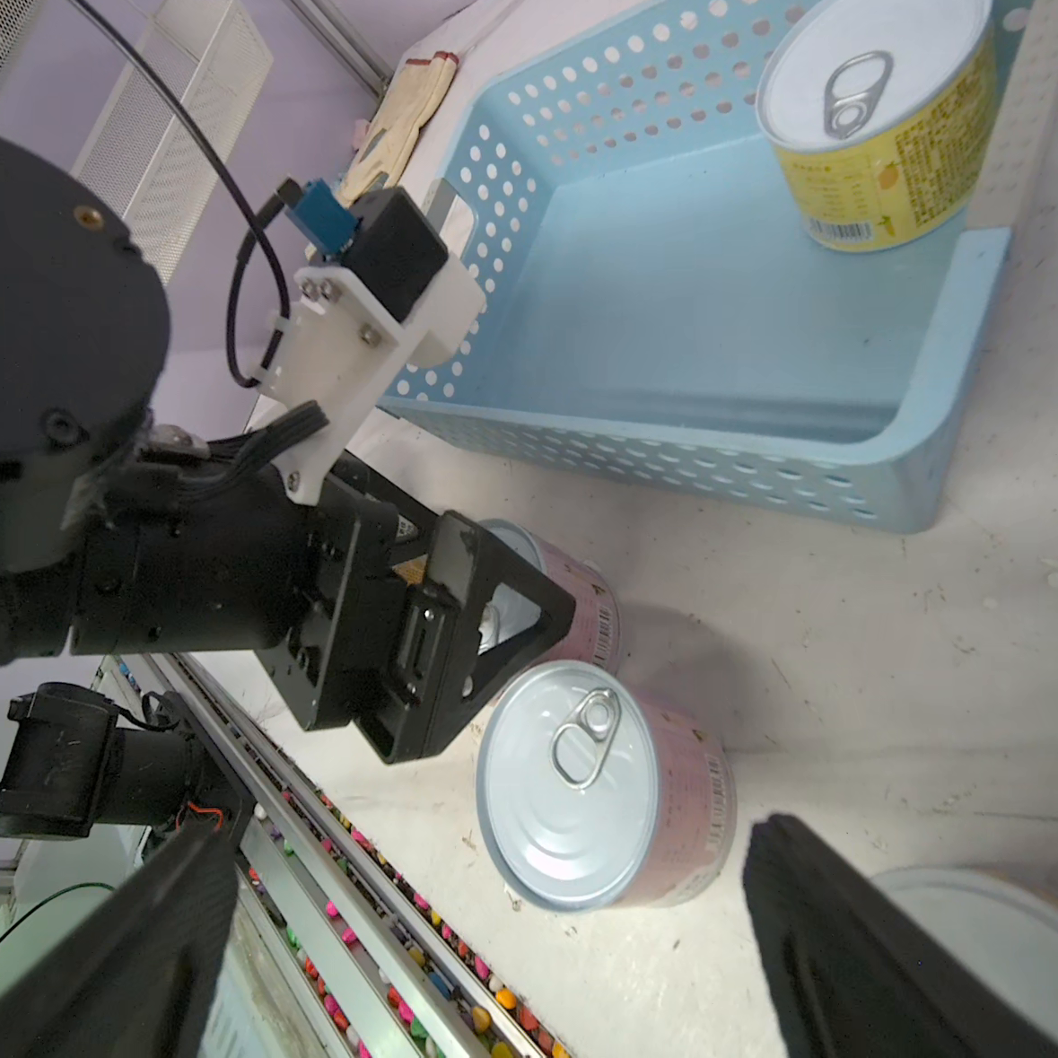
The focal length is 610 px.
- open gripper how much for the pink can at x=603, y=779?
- 9.3cm
